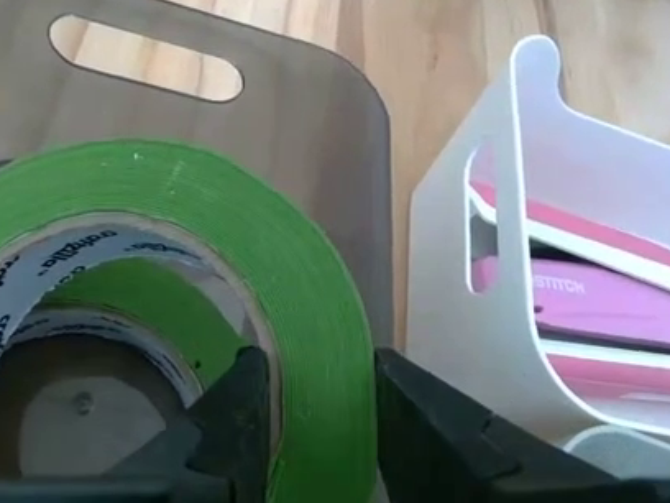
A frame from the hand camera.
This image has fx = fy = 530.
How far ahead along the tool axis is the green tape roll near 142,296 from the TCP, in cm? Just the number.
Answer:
4.1
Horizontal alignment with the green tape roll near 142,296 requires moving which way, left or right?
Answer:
left
